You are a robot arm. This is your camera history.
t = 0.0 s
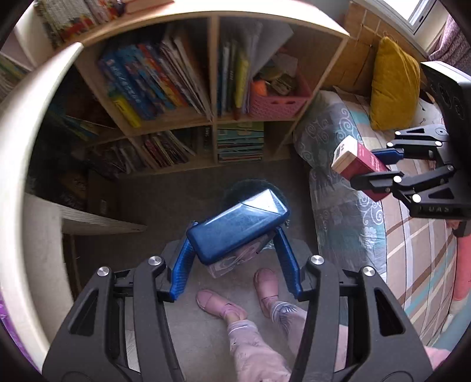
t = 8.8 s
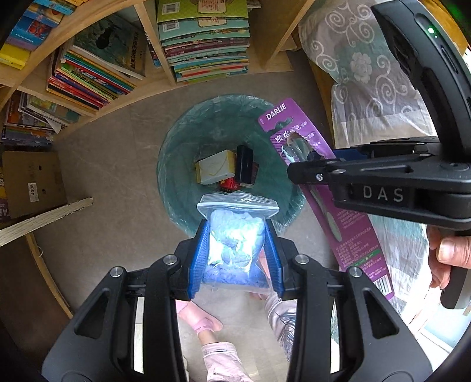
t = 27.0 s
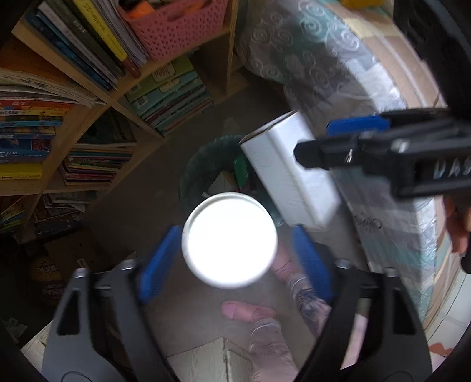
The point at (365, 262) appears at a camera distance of 66 cm.
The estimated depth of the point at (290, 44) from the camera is 30 cm.
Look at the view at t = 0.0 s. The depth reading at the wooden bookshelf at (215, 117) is 51 cm.
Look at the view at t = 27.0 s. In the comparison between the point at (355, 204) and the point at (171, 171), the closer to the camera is the point at (355, 204).
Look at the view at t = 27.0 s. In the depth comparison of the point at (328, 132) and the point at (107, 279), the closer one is the point at (107, 279).
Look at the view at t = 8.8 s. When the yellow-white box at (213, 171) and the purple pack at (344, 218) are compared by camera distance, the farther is the yellow-white box.
